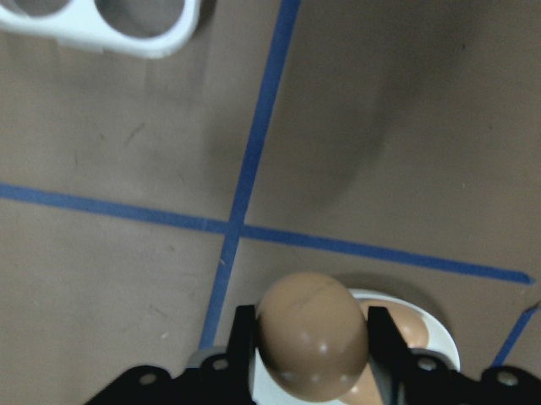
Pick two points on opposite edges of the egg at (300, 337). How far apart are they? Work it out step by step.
Actual size ~ 3.7 cm
Opposite edges: (258, 337), (367, 337)
Size in the image = 367 - 258 = 109 px
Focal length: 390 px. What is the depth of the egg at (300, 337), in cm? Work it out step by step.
Distance from the camera = focal length * actual size / size in the image = 390 * 3.7 / 109 = 13.2 cm
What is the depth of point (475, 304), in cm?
29.5
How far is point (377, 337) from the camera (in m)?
0.128
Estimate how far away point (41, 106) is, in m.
0.215
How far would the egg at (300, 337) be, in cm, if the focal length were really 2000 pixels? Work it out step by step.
Distance from the camera = focal length * actual size / size in the image = 2000 * 3.7 / 109 = 67.9 cm
